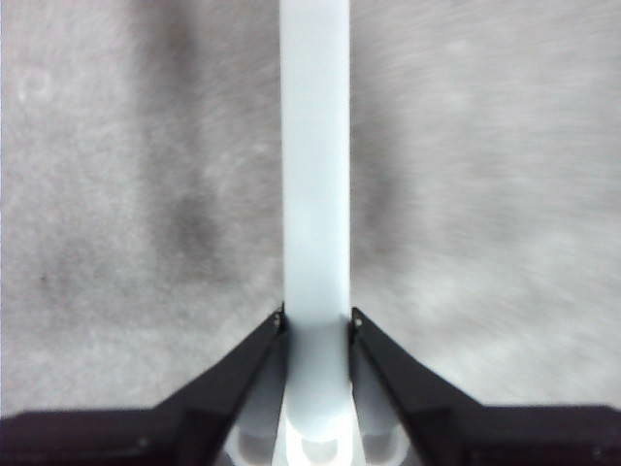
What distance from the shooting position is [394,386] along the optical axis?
0.09 meters

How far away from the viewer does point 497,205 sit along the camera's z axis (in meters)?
0.18

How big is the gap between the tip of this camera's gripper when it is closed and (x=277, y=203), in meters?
0.06

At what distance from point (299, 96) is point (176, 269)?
93 millimetres

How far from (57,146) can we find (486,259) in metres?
0.18

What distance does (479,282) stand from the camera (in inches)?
7.14

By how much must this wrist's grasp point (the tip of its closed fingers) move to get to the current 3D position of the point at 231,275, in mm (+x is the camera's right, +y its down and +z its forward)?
(-34, -10, 41)

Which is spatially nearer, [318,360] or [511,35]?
[318,360]

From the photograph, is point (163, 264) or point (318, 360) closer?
point (318, 360)

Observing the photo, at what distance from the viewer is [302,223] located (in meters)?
0.11

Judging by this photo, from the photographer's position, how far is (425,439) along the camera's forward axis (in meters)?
0.07

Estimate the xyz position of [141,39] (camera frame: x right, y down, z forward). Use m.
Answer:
(-0.070, -0.077, 0.176)

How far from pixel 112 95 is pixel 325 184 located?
0.366ft

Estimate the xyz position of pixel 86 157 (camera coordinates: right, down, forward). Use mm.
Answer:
(-90, -30, 172)

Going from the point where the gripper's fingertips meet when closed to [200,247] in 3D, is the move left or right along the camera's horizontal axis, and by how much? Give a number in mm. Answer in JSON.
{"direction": "left", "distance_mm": 46}

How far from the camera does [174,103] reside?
0.577ft

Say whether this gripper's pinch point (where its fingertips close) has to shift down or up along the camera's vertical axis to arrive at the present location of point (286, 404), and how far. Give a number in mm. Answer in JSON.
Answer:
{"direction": "down", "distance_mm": 21}

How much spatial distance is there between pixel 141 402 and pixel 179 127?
10.7cm

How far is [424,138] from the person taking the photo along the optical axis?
0.18 metres

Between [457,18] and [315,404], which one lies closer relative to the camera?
[315,404]

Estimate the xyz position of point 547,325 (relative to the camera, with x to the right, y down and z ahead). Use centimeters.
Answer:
(9.5, 3.8, 18.2)

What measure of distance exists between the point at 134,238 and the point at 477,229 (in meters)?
0.14

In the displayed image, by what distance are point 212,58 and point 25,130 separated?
7.7 cm

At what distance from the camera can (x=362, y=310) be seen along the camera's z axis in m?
0.18

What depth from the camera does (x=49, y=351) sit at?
16.7 centimetres
